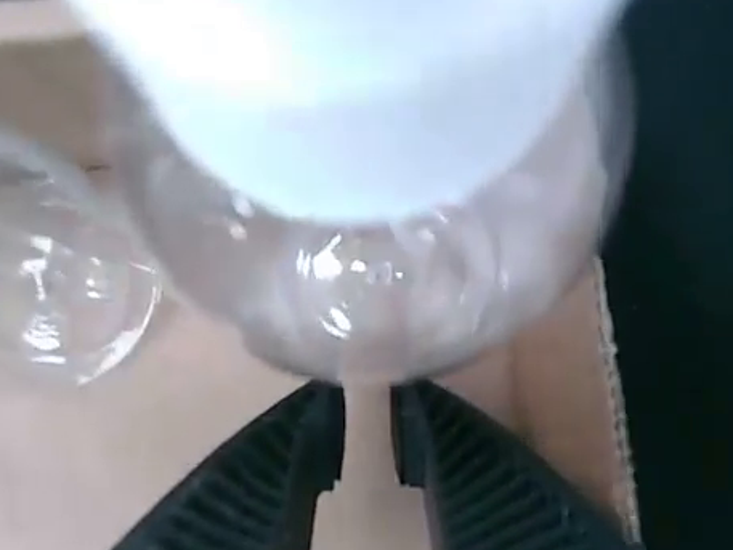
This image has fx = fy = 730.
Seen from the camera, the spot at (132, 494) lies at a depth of 14.8cm.
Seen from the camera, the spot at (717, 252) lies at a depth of 14.0cm.
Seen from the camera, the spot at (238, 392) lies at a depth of 14.9cm.
